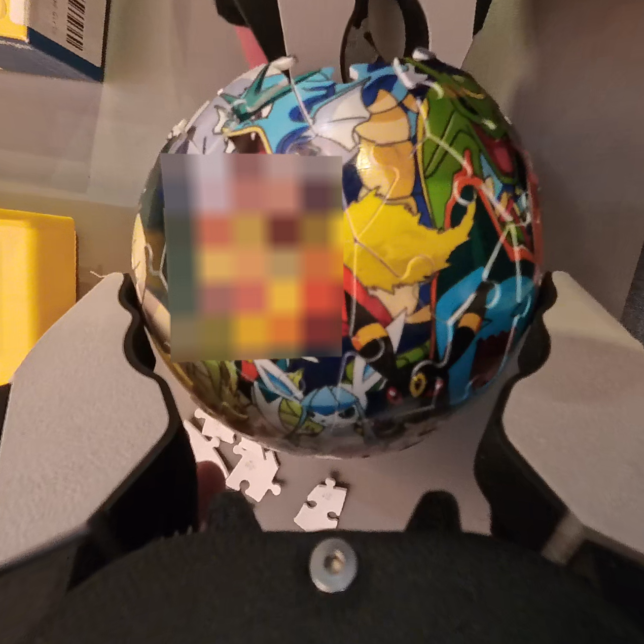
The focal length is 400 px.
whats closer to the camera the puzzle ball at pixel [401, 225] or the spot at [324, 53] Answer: The puzzle ball at pixel [401, 225]
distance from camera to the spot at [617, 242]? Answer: 7.3in
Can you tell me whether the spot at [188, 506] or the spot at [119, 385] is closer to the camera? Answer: The spot at [119, 385]
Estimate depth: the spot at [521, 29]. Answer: 6.6in
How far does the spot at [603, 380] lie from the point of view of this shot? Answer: 3.1in
